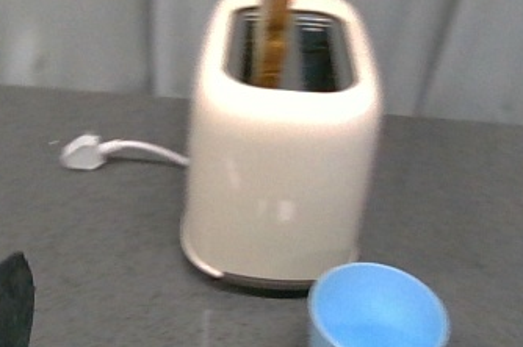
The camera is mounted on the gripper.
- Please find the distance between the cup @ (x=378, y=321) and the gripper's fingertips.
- 0.342 metres.
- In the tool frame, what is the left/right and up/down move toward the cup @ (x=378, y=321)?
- Right: 0.092 metres, then down: 0.237 metres.
